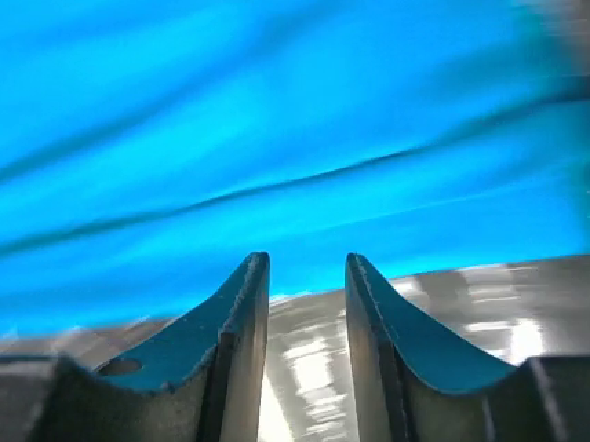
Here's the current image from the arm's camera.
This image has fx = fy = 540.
Which one is deeper in the image, the spot at (359,245) or the spot at (266,24)? Answer: spot at (359,245)
What's the camera's distance to the spot at (441,412) in centimetres? Roughly is fine. Answer: 5
Between the spot at (266,24) and the spot at (294,150), what's the distance in centimetres? Roughly is fine. Answer: 5
